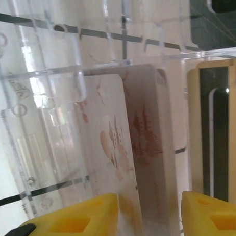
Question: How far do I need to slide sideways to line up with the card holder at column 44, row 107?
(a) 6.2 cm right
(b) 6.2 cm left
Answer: b

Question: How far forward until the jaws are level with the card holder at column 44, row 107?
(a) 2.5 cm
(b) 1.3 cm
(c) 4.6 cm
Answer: c

